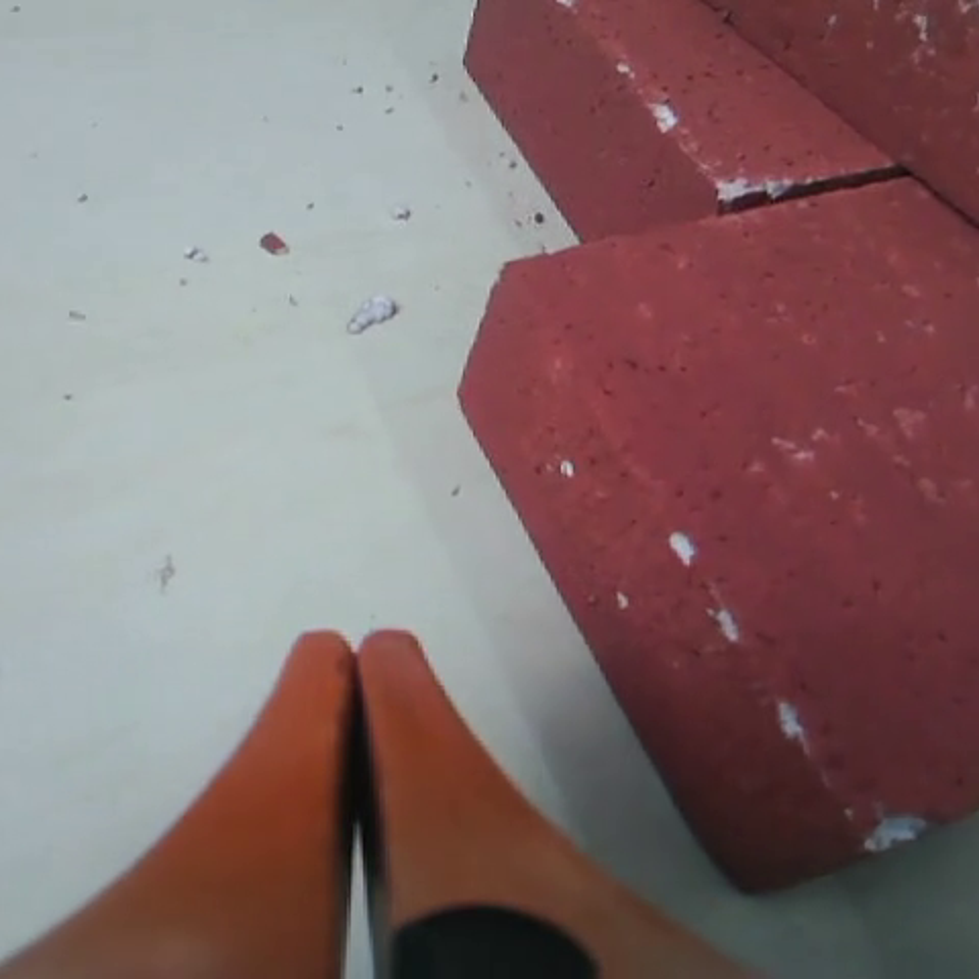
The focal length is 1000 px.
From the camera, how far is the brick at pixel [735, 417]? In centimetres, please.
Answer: 18.4 cm.
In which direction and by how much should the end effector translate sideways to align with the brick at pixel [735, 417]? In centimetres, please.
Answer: Right: 7.0 cm.
